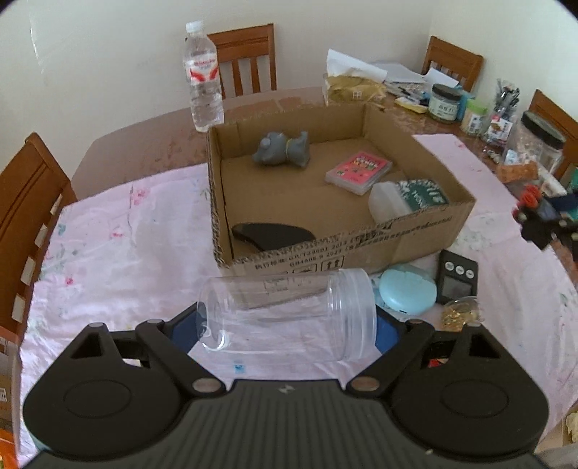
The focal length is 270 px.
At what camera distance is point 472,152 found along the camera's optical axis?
0.42 m

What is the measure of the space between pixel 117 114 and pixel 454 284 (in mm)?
1416

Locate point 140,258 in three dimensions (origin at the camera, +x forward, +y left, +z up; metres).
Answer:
(0.281, 0.169, -0.018)

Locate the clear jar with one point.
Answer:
(285,318)

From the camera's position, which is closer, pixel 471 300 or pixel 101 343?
pixel 101 343

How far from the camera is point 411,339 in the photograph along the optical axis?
0.263 ft

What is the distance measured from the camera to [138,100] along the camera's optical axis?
1.00 metres

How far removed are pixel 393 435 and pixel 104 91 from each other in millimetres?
1422

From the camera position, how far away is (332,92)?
19.33 inches

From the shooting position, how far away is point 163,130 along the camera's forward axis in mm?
502

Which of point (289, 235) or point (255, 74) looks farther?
point (255, 74)

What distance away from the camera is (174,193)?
0.35 m

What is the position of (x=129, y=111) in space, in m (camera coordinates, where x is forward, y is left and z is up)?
(1.020, 0.747, 0.630)

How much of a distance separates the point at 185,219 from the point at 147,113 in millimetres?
1100

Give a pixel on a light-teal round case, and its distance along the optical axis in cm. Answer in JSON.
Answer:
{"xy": [408, 292], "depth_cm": 22.5}

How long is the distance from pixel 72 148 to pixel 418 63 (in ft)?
6.58

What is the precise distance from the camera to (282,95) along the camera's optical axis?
0.58 m

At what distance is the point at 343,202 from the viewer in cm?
30.6

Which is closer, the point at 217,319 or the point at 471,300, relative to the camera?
the point at 217,319
